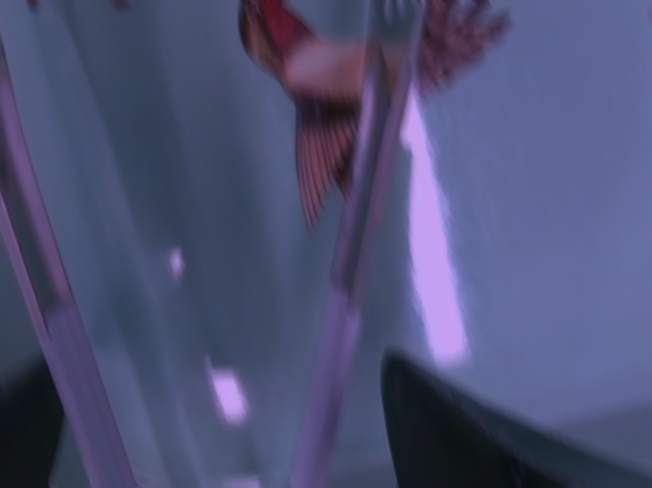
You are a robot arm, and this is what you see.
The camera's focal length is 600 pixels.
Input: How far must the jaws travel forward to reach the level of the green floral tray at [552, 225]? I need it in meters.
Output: about 0.025 meters
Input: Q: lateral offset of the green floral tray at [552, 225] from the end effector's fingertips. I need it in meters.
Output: 0.081 meters right
